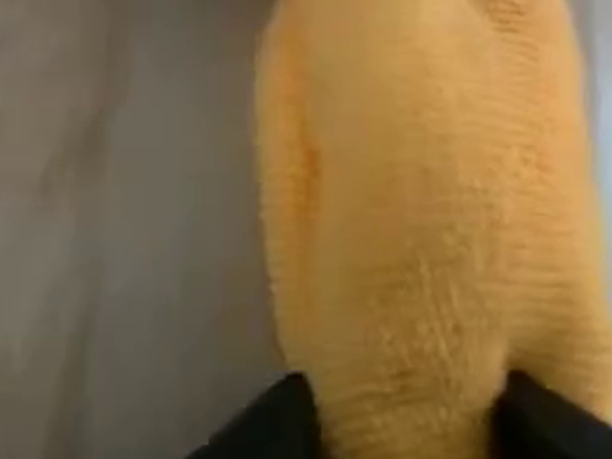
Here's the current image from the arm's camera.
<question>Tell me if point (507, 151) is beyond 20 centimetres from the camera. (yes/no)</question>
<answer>no</answer>
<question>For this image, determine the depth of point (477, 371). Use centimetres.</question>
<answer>Approximately 9.3 centimetres.</answer>
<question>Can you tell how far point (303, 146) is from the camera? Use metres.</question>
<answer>Estimated at 0.108 metres.</answer>
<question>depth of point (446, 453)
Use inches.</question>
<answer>3.6 inches from the camera.</answer>
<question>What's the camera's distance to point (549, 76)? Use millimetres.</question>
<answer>Its depth is about 111 millimetres.</answer>
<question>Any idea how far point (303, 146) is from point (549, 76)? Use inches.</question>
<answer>They're about 1.5 inches apart.</answer>
